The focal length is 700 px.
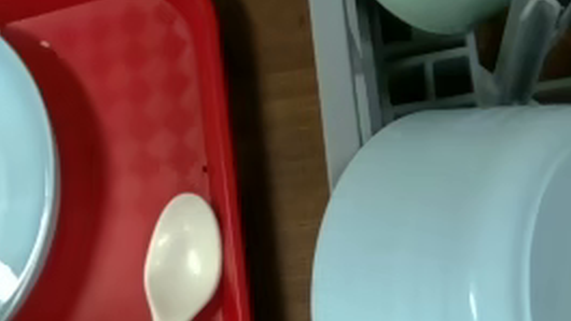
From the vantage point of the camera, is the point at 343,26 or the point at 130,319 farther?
the point at 130,319

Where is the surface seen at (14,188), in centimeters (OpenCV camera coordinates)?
(-12.6, 1.3, 31.9)

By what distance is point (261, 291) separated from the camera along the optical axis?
0.943 feet

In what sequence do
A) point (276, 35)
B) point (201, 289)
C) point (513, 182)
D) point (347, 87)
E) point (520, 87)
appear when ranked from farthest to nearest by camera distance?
point (276, 35), point (201, 289), point (520, 87), point (347, 87), point (513, 182)

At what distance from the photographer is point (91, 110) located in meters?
0.324

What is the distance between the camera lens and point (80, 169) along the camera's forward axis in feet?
1.044

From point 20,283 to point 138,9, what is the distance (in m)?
0.136

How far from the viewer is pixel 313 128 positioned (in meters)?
0.300

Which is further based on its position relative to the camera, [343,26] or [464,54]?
[464,54]

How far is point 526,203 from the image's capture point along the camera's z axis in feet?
0.499

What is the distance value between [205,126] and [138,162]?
35mm

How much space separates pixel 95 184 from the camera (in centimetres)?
31.4

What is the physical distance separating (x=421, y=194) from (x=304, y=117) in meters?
0.144

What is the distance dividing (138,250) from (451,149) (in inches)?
6.85

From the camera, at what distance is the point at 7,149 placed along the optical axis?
0.325 metres

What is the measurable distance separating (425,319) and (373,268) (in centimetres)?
1.7

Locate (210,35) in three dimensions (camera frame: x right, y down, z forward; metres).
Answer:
(-0.032, -0.052, 0.302)

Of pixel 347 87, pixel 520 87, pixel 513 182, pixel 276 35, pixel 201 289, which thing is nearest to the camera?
pixel 513 182

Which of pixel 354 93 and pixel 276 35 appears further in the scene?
pixel 276 35

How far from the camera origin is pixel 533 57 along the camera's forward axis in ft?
0.751

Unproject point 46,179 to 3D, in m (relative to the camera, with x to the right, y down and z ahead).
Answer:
(-0.108, 0.009, 0.312)

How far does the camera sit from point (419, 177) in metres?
0.166

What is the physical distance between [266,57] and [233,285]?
10.3cm
